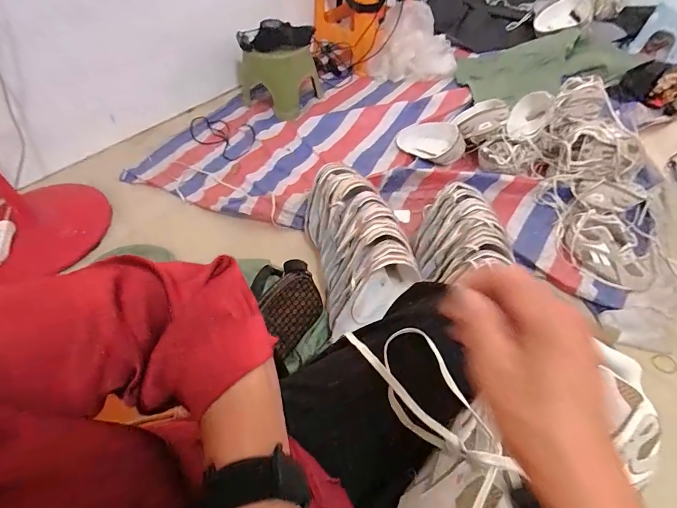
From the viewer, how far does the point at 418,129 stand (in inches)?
53.53

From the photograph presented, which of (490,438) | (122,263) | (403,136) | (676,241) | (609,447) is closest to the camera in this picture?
(609,447)

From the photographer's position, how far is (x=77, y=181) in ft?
4.786

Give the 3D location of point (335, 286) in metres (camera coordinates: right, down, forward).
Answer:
(-0.008, 0.082, 0.915)

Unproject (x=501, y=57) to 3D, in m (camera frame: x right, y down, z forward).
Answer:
(0.727, -0.875, 1.630)

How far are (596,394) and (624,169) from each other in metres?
1.276

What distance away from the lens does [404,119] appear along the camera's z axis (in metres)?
1.505

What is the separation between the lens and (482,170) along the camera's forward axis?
1220 millimetres

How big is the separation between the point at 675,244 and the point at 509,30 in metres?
1.525

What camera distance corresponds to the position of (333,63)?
6.263 feet

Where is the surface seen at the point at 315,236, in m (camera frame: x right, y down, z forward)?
(-0.063, -0.050, 1.024)

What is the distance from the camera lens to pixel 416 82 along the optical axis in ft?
5.570

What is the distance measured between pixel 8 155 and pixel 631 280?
213.7 centimetres

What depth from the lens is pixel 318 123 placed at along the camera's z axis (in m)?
1.509

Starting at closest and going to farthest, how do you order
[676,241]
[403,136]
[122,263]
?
[122,263], [676,241], [403,136]

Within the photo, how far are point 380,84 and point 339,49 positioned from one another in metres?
0.339

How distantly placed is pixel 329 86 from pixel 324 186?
1.041 metres

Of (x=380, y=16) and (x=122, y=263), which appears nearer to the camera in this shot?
(x=122, y=263)

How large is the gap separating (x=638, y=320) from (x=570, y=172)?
48.5cm

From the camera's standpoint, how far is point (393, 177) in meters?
1.184

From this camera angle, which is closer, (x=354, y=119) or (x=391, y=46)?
(x=354, y=119)

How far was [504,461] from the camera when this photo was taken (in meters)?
0.306

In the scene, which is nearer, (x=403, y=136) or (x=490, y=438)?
(x=490, y=438)
